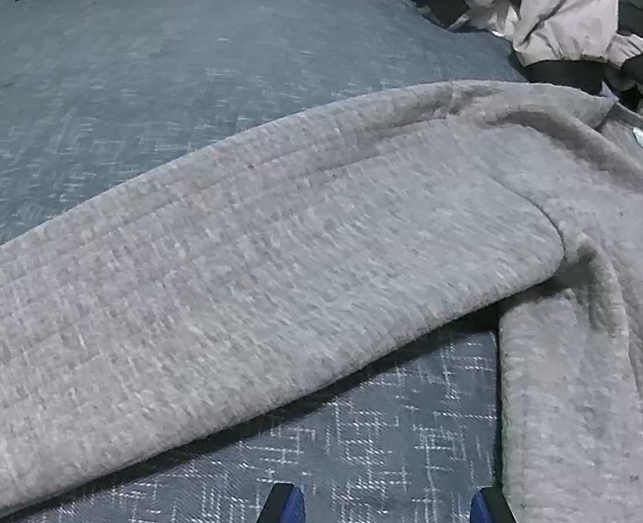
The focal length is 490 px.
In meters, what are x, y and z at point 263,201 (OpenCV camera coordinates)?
(-0.031, -0.032, 0.261)

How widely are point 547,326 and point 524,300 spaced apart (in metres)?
0.018

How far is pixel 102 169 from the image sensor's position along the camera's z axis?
28.9 cm

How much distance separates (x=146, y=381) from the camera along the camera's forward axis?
184 millimetres

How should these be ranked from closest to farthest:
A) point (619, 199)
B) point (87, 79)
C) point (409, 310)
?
point (409, 310), point (619, 199), point (87, 79)

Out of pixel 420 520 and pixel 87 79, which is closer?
pixel 420 520

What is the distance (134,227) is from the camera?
0.238 meters

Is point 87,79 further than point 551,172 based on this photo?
Yes

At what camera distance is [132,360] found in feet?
0.624

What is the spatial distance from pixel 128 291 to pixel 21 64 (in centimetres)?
35.7

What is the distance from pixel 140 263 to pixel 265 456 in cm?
10.7

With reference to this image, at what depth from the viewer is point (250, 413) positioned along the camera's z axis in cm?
18.3

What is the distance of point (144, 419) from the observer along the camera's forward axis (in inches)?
6.81

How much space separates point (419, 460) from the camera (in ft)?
0.610

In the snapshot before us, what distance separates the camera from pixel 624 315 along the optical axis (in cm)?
24.2

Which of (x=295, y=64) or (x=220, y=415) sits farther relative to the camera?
(x=295, y=64)

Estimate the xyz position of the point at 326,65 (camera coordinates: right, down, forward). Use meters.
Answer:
(0.000, -0.170, 0.402)

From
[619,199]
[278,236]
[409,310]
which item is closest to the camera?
[409,310]

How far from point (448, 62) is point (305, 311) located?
0.334 meters

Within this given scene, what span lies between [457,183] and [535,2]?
0.315 metres

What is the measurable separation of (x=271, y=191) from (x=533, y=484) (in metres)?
0.195

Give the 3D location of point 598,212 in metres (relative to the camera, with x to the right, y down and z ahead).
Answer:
(0.185, -0.041, 0.299)

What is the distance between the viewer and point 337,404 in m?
0.201
